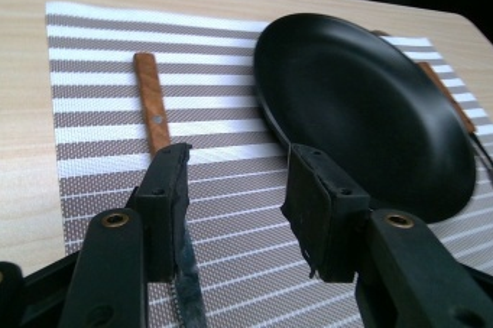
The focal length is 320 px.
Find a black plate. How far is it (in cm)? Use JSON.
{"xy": [353, 103], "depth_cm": 28.3}
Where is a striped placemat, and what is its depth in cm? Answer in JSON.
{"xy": [262, 294], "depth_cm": 17.9}
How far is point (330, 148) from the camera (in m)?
0.25
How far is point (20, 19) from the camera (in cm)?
22.4
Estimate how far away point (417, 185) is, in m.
0.25
